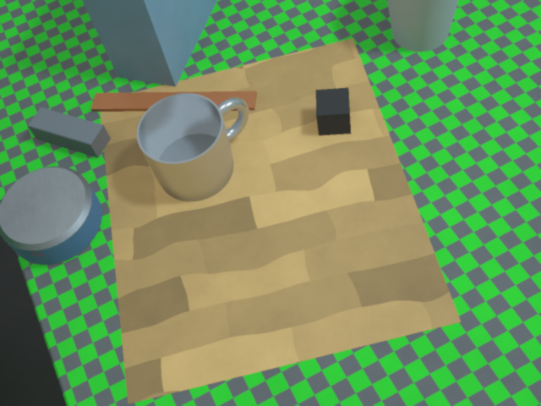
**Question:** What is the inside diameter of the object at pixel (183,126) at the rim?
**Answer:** 3 inches

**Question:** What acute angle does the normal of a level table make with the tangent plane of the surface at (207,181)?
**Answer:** 2 degrees

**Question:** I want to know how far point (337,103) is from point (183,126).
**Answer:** 6 inches

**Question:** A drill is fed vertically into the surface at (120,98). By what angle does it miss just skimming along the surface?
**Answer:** 90 degrees

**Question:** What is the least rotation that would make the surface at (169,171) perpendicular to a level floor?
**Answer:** 0 degrees

